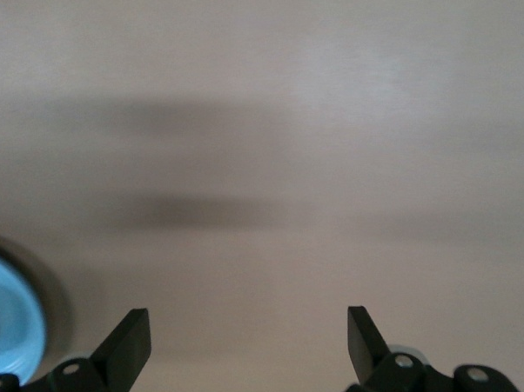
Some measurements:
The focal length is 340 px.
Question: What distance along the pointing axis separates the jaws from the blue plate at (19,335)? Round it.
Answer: ~0.18 m

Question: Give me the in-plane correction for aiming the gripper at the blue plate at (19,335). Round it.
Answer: 0.25 m left; 0.12 m down

